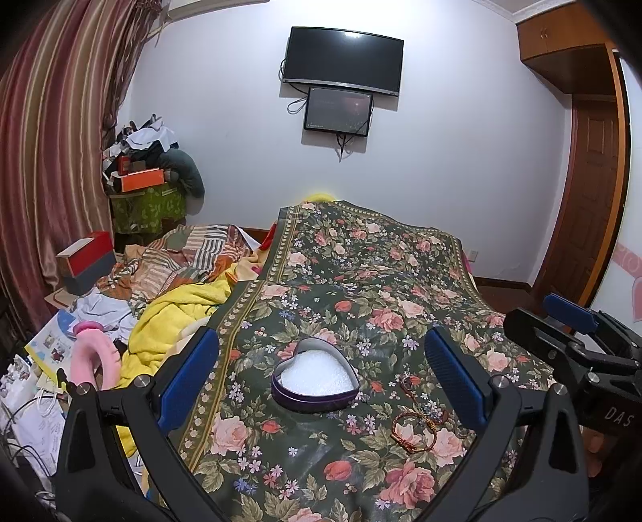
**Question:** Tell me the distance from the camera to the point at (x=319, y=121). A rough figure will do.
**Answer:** About 1.3 meters.

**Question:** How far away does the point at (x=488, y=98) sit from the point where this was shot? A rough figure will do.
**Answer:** Close to 1.2 meters.

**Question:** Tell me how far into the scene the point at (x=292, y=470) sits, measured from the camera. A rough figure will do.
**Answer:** I'd say 0.2 meters.

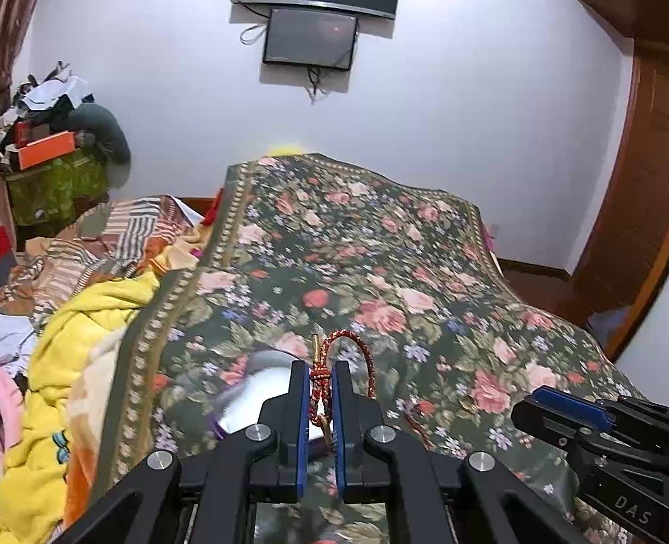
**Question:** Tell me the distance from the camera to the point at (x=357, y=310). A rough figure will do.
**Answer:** About 0.4 meters.

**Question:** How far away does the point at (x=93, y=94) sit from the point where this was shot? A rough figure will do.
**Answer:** Close to 1.1 meters.

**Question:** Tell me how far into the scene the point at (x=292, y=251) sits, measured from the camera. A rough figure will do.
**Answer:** I'd say 0.6 meters.

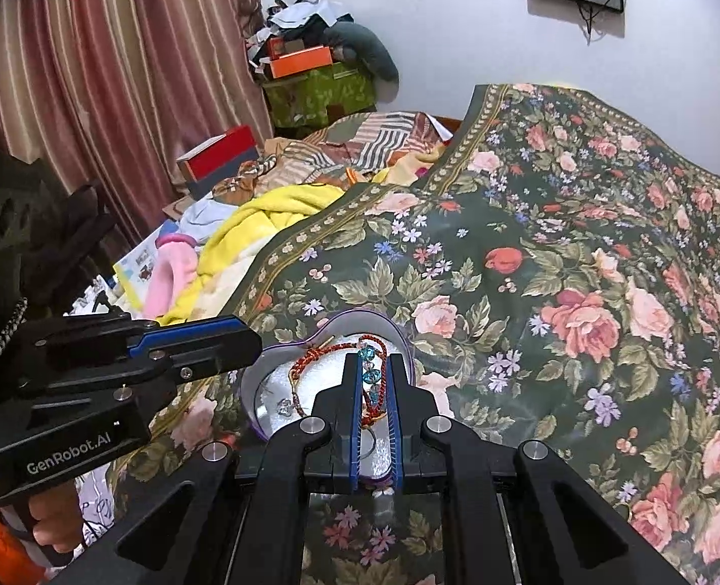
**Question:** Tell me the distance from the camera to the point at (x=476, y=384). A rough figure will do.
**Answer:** About 0.2 meters.

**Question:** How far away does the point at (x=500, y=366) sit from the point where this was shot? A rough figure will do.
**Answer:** Close to 0.2 meters.

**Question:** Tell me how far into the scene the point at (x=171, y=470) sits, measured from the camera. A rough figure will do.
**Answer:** I'd say 0.2 meters.

